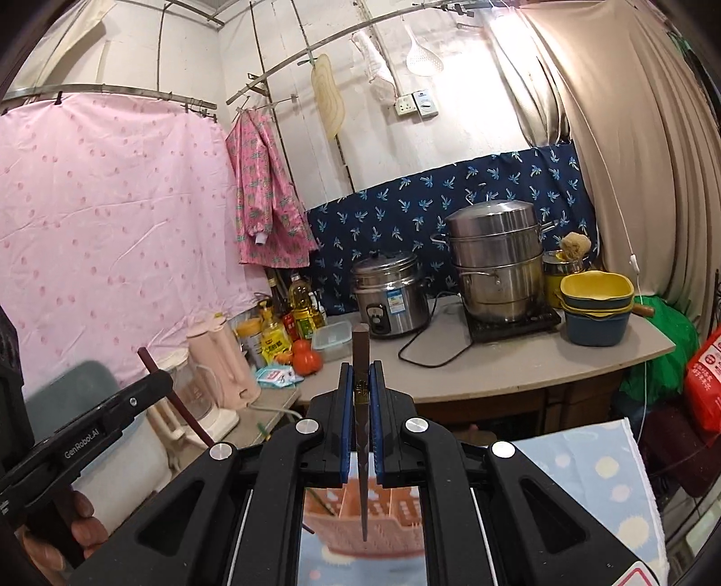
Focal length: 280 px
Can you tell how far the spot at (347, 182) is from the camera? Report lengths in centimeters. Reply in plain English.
From the lens, the spot at (347, 182) is about 117.8 centimeters away.
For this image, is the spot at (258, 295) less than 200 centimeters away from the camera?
Yes.
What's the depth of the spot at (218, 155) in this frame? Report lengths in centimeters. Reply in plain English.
From the lens, the spot at (218, 155) is about 99.2 centimeters away.
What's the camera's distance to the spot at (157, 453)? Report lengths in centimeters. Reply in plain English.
The distance from the camera to the spot at (157, 453) is 40.7 centimeters.
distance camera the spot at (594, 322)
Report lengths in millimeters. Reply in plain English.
The z-distance from the camera to the spot at (594, 322) is 495 millimeters.
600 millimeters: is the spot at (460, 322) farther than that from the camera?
Yes.
